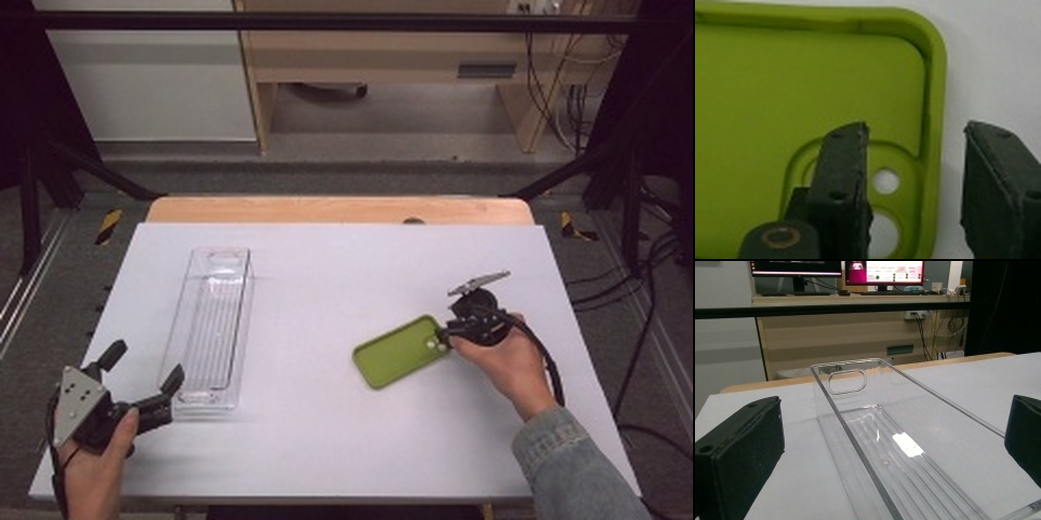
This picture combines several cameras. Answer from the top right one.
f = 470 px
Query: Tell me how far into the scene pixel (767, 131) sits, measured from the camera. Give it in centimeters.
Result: 13.6 centimeters
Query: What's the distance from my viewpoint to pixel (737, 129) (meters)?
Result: 0.136 meters
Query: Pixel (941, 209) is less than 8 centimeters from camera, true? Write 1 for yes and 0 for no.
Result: 0
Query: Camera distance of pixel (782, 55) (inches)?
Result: 5.6 inches
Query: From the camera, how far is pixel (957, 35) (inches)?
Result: 5.6 inches
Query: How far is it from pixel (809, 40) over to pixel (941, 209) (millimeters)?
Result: 63 millimeters
